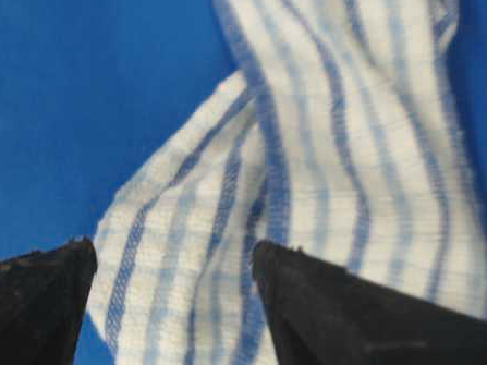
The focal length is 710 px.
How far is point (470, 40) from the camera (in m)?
0.251
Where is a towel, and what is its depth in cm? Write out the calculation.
Position in the image: (308, 173)
Endpoints: (108, 209), (479, 209)
Apparent span = 479 - 108 = 371 px
Real span ~ 12.4 cm
Distance = focal length * real span / apparent span = 710 * 12.4 / 371 = 23.7 cm
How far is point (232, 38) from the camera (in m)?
0.239
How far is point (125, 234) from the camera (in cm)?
24.1
